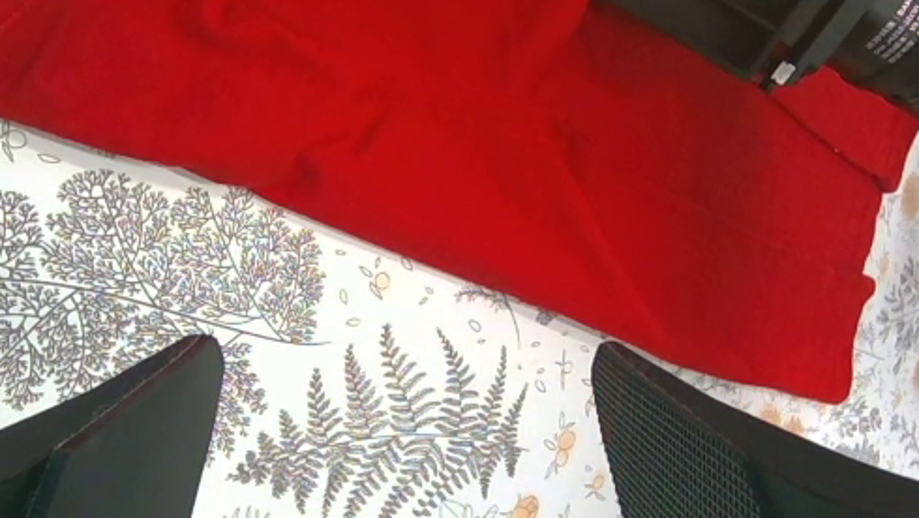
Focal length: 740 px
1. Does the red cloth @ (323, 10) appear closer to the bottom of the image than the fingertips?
No.
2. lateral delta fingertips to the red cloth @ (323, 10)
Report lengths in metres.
Left: 0.030 m.
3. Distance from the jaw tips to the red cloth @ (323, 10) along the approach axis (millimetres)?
Approx. 158 mm.
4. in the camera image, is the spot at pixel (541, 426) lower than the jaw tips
Yes.
